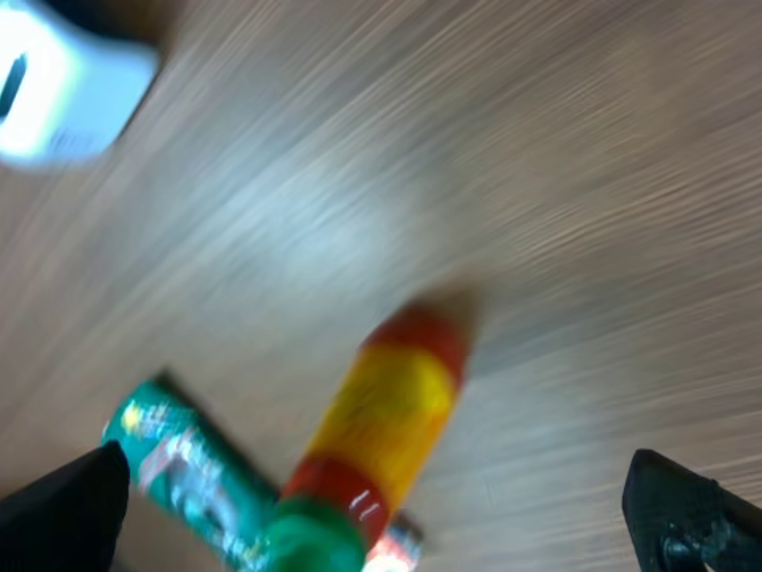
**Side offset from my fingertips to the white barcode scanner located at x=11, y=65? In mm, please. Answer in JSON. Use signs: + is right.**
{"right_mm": -182}

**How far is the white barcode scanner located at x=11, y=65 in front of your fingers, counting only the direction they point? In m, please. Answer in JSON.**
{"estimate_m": 0.201}

